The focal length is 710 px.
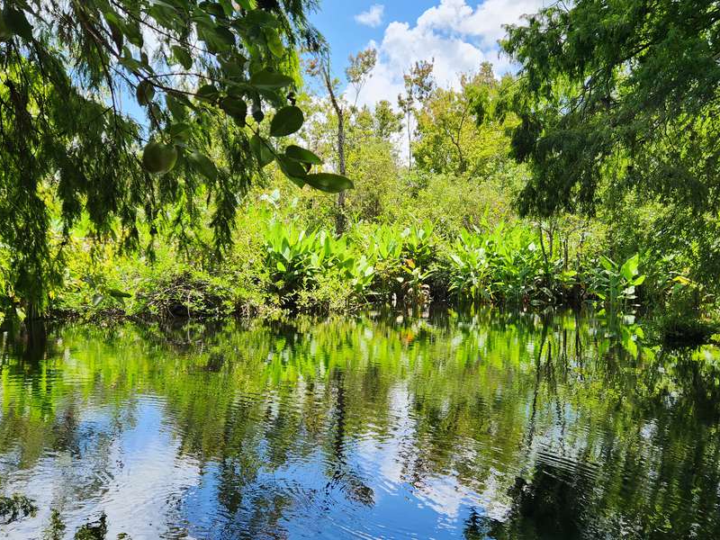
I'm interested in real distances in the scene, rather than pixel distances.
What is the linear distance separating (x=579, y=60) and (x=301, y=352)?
5535 millimetres

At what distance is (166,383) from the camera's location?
24.4ft

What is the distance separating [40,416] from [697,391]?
6463mm

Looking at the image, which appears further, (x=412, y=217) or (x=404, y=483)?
(x=412, y=217)

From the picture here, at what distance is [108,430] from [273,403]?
1.54 meters

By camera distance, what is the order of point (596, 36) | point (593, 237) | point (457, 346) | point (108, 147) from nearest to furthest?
1. point (108, 147)
2. point (596, 36)
3. point (457, 346)
4. point (593, 237)

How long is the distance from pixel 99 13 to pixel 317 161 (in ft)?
5.11

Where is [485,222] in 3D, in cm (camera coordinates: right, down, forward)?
(379, -142, 2136)

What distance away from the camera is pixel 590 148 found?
28.4ft

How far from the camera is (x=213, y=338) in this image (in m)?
11.1

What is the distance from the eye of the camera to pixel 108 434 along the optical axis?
5478mm

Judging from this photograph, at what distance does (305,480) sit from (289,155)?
3890 millimetres

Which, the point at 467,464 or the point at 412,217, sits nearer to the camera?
the point at 467,464

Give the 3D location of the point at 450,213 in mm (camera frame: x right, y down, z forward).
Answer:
(3037, -1884, 23790)

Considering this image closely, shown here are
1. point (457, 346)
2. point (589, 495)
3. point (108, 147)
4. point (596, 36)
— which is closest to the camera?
point (108, 147)

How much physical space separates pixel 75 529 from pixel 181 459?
1.22 metres

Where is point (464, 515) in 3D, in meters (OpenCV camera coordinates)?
(0.60, 1.40, 4.06)

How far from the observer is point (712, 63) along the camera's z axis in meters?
7.56

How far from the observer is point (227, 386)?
7.34 m

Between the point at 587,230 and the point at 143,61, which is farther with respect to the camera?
the point at 587,230

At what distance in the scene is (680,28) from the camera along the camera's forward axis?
28.2ft

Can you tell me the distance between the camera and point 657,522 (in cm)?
396

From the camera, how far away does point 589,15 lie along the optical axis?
897 centimetres
